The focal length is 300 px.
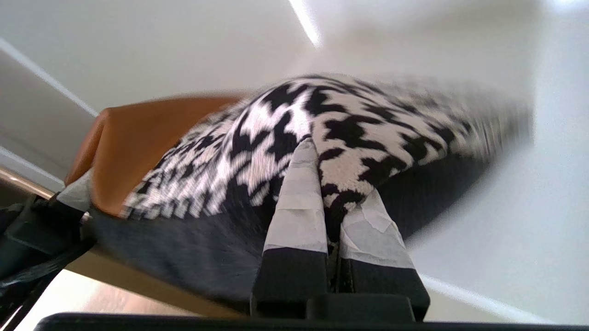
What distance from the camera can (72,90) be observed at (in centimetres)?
43.0

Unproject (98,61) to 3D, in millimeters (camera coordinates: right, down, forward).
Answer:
(-292, -155, 442)

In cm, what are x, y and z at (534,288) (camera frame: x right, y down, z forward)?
(23.4, 12.0, 28.9)

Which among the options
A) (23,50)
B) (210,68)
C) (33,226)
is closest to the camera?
(33,226)

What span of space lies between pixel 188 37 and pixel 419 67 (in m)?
0.420

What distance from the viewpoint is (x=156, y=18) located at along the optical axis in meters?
0.482

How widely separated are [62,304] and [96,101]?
1732 mm

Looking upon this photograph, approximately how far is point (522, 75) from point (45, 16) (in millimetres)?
673

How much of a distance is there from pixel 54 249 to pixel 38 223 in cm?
2.8

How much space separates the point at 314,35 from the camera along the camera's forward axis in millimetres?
721

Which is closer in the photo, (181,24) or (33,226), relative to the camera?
(33,226)

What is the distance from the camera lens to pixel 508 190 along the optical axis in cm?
35.4

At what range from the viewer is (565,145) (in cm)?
35.3

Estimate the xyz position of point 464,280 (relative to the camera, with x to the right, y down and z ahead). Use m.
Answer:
(0.184, 0.125, 0.323)

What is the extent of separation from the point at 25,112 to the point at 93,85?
9.0 cm

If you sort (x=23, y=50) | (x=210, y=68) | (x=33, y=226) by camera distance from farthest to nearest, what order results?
(x=210, y=68) → (x=23, y=50) → (x=33, y=226)

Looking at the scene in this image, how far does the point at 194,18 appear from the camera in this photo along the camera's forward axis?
524 mm

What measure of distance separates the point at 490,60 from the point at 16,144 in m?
0.718

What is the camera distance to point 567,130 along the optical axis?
363mm

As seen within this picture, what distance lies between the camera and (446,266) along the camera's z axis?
34.0cm

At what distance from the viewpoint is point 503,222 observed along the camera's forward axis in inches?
13.26

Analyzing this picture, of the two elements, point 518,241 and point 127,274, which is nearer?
point 518,241

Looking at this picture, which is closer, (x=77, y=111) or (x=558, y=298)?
(x=558, y=298)
